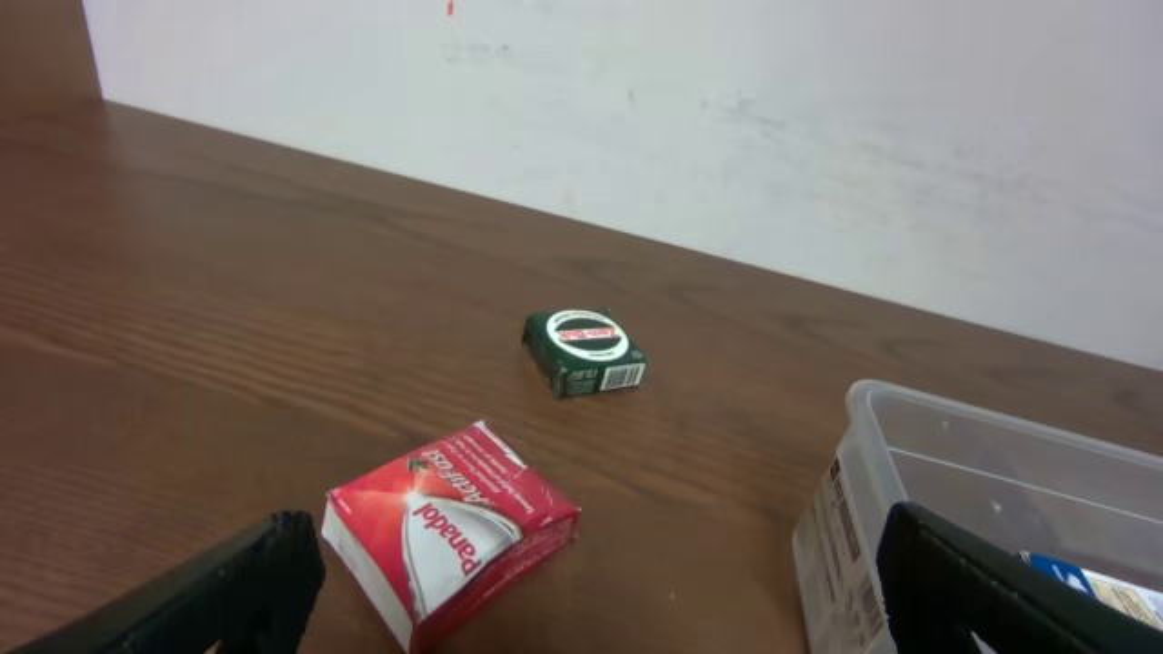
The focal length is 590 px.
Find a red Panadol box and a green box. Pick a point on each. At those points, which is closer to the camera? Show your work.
Red Panadol box: at (449, 518), depth ~ 24.1 cm
Green box: at (587, 355), depth ~ 37.5 cm
Comparison: 24.1 < 37.5
Closer to the camera: red Panadol box
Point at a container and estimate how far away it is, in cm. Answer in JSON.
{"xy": [1051, 491], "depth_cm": 29.3}
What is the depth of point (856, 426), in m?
0.249
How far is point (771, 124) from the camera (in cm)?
54.4
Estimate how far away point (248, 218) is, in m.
0.477
